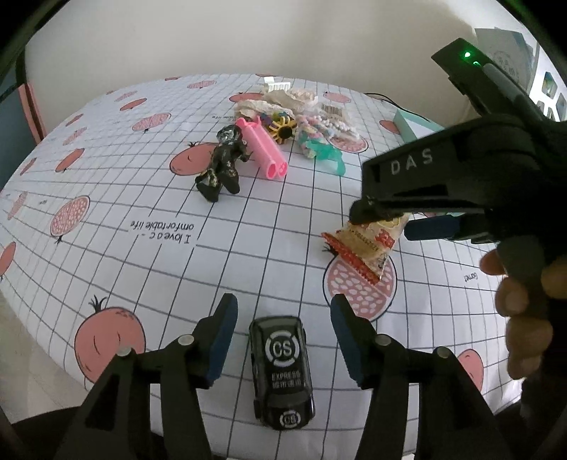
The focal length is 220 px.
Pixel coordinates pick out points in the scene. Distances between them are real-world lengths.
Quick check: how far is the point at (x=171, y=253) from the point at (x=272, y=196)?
approximately 9.8 cm
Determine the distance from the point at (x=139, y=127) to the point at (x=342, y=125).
approximately 30.8 cm
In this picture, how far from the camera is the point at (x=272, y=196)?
approximately 18.8 cm
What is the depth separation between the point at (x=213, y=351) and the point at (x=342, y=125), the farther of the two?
approximately 17.8 cm
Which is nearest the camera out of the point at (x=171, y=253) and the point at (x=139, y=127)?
the point at (x=171, y=253)
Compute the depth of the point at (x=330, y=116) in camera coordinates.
approximately 25.2 cm
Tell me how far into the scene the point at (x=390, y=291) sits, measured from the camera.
approximately 15.0 cm
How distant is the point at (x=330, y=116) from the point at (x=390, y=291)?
approximately 23.0 cm
